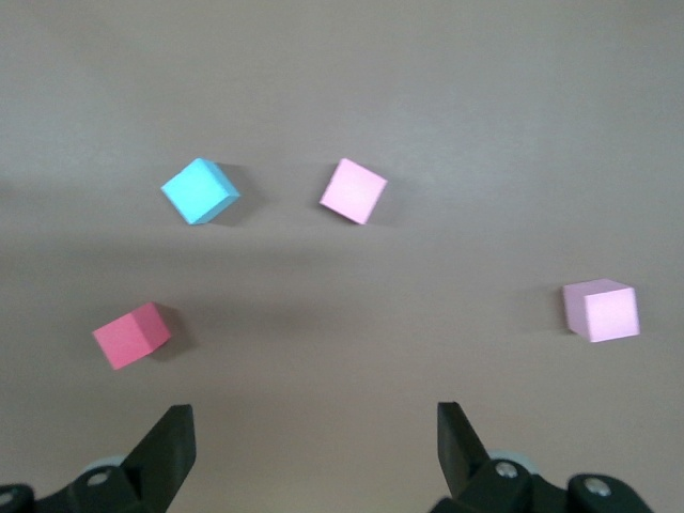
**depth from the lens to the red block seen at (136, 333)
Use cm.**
53.0 centimeters, roughly.

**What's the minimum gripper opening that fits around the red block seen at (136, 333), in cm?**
Maybe 5.7 centimeters.

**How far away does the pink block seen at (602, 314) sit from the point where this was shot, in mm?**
508 millimeters from the camera.

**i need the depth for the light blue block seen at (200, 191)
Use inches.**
Estimated at 19.9 inches.

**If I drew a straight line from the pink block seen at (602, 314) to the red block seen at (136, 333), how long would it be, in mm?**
It's about 588 millimeters.

